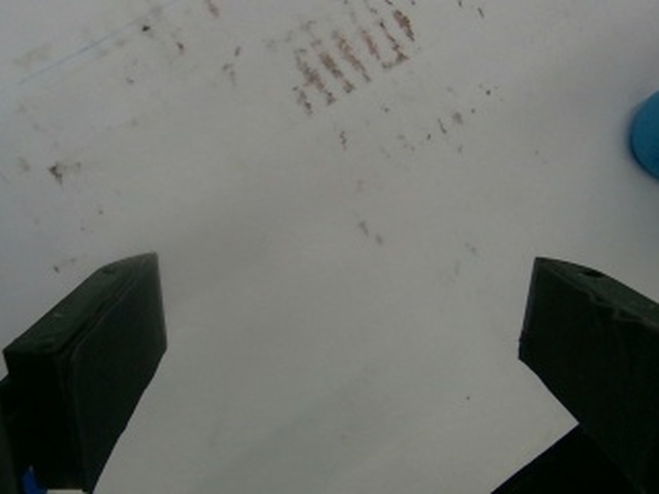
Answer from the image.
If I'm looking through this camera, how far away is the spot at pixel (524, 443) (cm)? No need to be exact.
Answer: 25 cm.
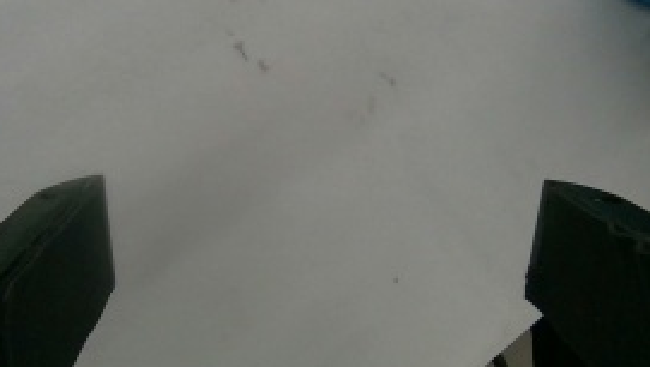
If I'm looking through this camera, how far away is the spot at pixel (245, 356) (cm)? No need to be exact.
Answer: 19 cm.
